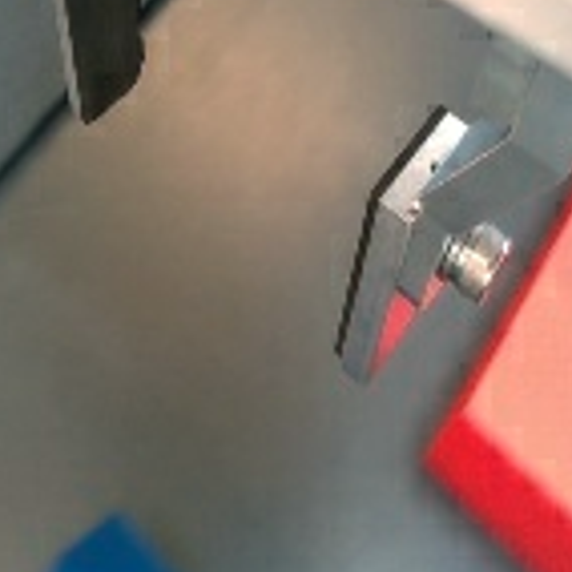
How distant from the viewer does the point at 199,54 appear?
336mm

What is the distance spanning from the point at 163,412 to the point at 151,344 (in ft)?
0.083

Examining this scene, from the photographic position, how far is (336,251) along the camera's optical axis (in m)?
0.304

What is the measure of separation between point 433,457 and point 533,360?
50 millimetres

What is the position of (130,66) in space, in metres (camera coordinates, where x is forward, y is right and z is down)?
(0.171, -0.043, -0.045)

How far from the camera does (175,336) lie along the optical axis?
0.282 meters

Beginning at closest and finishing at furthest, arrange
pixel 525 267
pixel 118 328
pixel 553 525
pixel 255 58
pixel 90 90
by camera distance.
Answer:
pixel 90 90, pixel 553 525, pixel 118 328, pixel 525 267, pixel 255 58

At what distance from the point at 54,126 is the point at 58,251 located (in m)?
0.055

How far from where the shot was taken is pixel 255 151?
1.045ft

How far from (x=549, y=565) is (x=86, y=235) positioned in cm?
22.2

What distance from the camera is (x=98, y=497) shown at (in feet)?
0.836

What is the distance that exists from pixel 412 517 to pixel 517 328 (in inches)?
2.85

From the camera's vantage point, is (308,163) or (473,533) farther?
(308,163)

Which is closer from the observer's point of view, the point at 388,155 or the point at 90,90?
the point at 90,90

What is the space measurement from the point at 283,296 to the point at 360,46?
118 millimetres

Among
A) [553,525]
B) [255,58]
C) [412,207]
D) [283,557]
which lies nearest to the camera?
[412,207]

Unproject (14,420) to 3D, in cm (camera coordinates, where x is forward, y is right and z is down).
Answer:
(26.1, -12.0, 4.5)

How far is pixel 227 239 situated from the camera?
0.301 meters

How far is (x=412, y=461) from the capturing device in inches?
10.78

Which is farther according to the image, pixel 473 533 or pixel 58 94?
pixel 58 94

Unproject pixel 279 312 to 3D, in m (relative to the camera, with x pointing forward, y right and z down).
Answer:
(0.291, -0.003, 0.009)

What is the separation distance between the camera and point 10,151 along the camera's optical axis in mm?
298

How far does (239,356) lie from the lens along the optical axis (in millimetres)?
282
